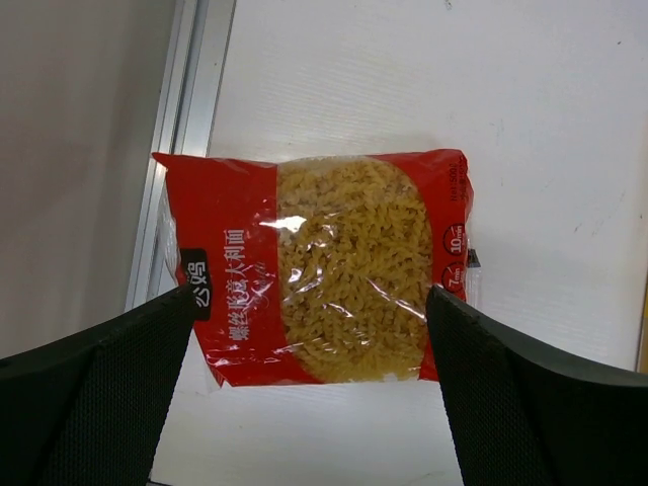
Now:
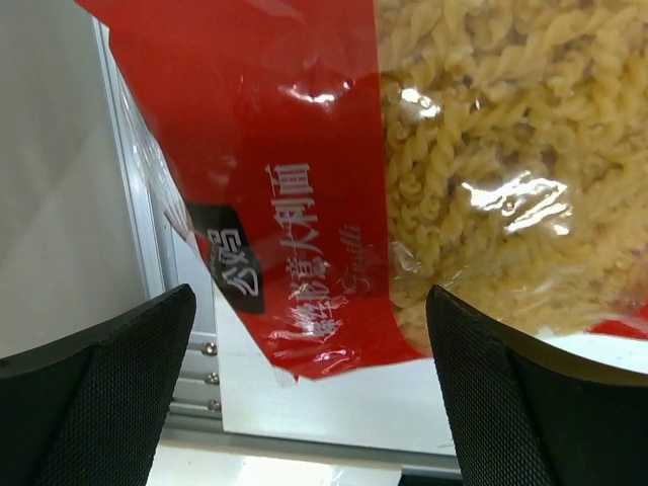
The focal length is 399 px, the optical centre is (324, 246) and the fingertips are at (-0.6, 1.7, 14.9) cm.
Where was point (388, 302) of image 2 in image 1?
[279, 317]
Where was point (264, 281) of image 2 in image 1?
[213, 296]
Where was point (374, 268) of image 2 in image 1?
[271, 290]
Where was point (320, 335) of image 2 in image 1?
[239, 339]
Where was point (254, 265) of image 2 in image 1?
[209, 285]
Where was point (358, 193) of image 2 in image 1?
[265, 245]
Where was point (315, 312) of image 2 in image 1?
[237, 319]
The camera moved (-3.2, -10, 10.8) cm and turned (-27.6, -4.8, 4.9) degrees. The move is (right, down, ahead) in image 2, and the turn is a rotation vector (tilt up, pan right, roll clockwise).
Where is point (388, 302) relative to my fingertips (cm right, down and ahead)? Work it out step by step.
Match in image 1: (279, 317)
Lens distortion: small
Without the rotation = (279, 317) rotated by (27.6, 4.8, -4.9) degrees = (310, 123)
Parallax in y = 123 - 302 = -179 px
Pixels from centre = 123 - 246 = -123 px
Depth = (focal length · move down - pixels from centre · move ahead) / parallax = (399 · (-10) - (-123) · 10.8) / (-179) = (-3990 - (-1328.4)) / (-179) = -2661.6 / (-179) = 14.9 cm
Right of the camera = (x - centre x) · depth / focal length = (388 - 324) · 14.9 / 399 = 2.4 cm
Down from the camera = (y - centre y) · depth / focal length = (302 - 246) · 14.9 / 399 = 2.1 cm
From the fingertips = (right, down, depth) - fingertips = (2.4, 2.1, 14.9) - (-0.6, 1.7, 14.9) = (3.0, 0.4, 0.0) cm
Is that point where the fingertips would close? maybe
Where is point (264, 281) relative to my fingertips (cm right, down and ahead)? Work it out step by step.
Match in image 1: (213, 296)
Lens distortion: small
Without the rotation = (213, 296) rotated by (27.6, 4.8, -4.9) degrees = (240, 107)
Parallax in y = 107 - 281 = -174 px
Pixels from centre = 107 - 246 = -139 px
Depth = (focal length · move down - pixels from centre · move ahead) / parallax = (399 · (-10) - (-139) · 10.8) / (-174) = (-3990 - (-1501.2)) / (-174) = -2488.8 / (-174) = 14.3 cm
Right of the camera = (x - centre x) · depth / focal length = (264 - 324) · 14.3 / 399 = -2.2 cm
Down from the camera = (y - centre y) · depth / focal length = (281 - 246) · 14.3 / 399 = 1.3 cm
From the fingertips = (right, down, depth) - fingertips = (-2.2, 1.3, 14.3) - (-0.6, 1.7, 14.9) = (-1.6, -0.4, -0.6) cm
Is that point where the fingertips would close? yes
